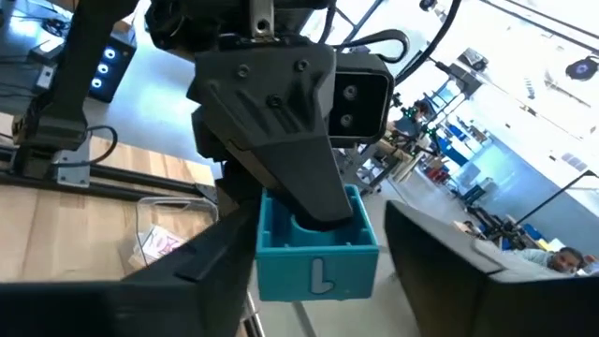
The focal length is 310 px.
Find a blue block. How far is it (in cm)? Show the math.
Location: (316, 265)
Edges: (256, 249), (376, 240)
Size in the image = sqrt((376 - 256)^2 + (249 - 240)^2) = 120 px
Physical size ≈ 3.2 cm
Depth = focal length * physical size / size in the image = 310 * 3.2 / 120 = 8.3 cm
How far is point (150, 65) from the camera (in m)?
3.023
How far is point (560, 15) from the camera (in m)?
4.239
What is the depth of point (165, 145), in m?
2.206
